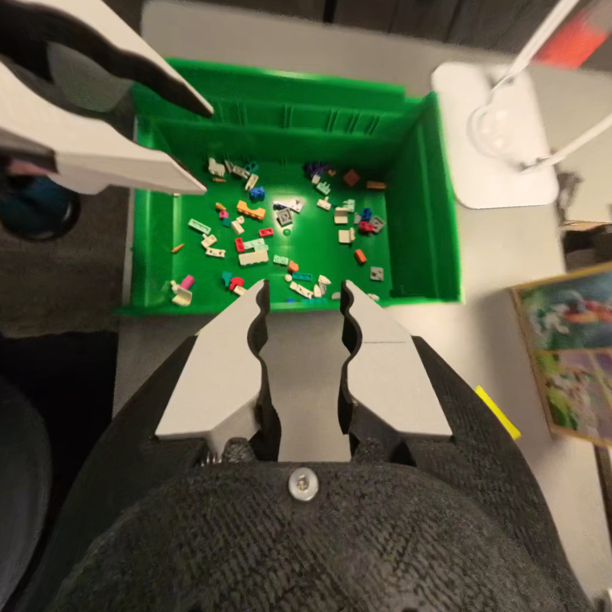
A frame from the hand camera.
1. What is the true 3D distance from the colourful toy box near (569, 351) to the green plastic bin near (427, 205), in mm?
238
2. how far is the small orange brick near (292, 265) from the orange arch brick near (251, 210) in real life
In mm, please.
82
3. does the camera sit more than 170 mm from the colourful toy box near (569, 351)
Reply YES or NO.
YES
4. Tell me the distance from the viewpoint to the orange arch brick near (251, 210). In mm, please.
299
